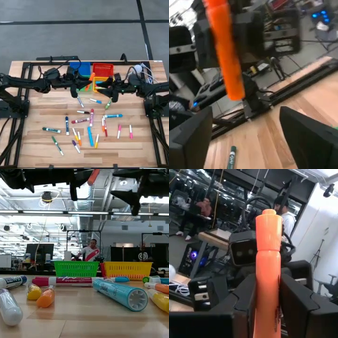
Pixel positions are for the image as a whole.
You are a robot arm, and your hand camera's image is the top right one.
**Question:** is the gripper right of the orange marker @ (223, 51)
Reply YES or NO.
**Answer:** YES

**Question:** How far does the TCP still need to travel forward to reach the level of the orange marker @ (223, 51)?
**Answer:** 4.4 centimeters

